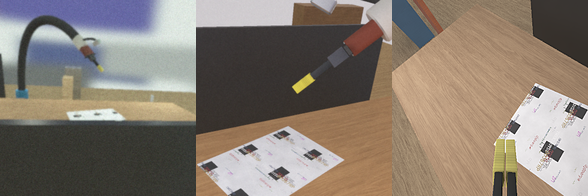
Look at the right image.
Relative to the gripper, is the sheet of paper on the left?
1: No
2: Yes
1: No
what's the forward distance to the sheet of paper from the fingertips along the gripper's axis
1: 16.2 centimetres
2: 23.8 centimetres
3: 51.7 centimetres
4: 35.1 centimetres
1: 16.2 centimetres
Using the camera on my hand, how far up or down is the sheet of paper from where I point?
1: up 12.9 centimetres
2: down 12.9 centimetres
2: down 12.9 centimetres
